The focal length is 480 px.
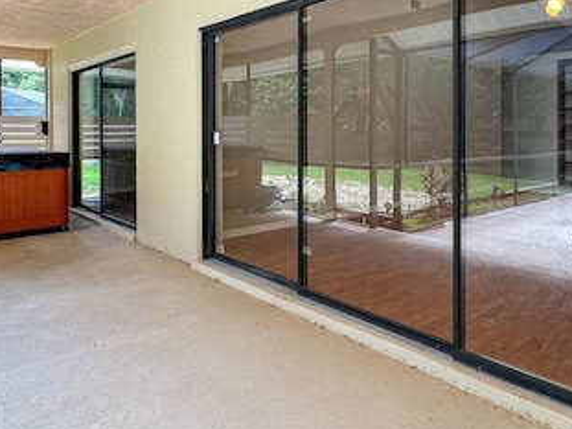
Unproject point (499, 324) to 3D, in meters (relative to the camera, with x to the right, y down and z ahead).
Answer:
(1.29, 0.63, 3.10)

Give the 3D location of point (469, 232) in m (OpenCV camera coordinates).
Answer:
(1.18, 0.09, 3.18)

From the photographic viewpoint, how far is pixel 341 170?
16.1ft

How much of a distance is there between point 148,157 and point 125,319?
7.42 feet

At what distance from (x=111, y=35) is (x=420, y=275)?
14.8ft

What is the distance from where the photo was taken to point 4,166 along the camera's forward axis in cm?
547

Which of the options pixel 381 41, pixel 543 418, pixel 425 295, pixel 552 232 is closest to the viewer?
pixel 543 418

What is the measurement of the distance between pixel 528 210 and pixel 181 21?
5.05 m

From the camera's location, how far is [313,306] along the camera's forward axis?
11.3 feet

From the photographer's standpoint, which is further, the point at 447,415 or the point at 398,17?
the point at 398,17

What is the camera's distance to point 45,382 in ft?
8.48

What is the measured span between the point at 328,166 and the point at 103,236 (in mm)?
2938

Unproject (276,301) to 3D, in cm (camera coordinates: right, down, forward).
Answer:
(-6, 57, 361)

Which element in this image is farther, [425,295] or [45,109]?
[45,109]

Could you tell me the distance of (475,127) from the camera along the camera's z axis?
2.70 m

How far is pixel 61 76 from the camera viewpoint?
291 inches

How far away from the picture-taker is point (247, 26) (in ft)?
12.7

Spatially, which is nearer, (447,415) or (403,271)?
(447,415)

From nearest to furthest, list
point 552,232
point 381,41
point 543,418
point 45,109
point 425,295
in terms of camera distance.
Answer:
point 543,418, point 425,295, point 381,41, point 552,232, point 45,109

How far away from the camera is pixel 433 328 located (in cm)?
295

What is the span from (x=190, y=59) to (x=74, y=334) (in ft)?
8.00

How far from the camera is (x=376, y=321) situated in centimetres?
309

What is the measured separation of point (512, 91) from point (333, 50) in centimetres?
291
